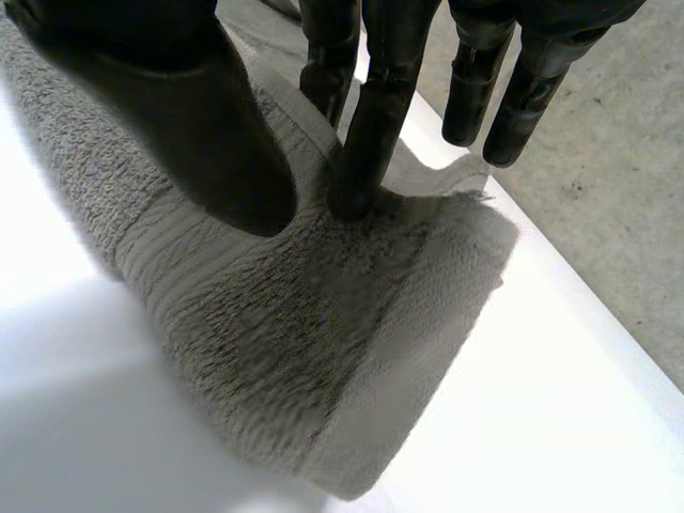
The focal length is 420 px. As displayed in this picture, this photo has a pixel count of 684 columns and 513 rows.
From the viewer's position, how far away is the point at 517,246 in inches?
21.46

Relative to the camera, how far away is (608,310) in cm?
56.5

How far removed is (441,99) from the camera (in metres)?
0.702

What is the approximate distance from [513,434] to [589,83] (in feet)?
1.582

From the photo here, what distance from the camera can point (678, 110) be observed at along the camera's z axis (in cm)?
51.2

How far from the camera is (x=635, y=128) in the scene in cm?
54.0

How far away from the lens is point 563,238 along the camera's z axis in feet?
1.974

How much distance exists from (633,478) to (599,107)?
0.449 meters

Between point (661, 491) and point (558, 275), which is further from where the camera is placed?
point (558, 275)

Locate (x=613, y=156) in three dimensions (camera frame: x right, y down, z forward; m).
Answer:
(0.368, -0.129, 0.557)

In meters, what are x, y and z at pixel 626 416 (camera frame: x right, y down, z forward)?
(0.305, 0.173, 0.440)

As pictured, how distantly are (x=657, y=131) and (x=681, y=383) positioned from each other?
1.049ft

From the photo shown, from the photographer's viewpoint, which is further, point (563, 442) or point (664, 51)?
point (664, 51)

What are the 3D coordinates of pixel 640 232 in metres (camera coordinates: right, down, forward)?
(0.395, -0.027, 0.544)

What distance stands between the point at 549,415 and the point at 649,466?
0.410ft

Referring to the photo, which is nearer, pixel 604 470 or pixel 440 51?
pixel 604 470

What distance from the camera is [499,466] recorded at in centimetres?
32.4

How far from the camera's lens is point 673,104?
51.4 cm

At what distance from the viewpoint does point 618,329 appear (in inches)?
21.41

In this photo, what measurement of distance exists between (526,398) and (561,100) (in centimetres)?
43.1

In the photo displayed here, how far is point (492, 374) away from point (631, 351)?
27.7cm
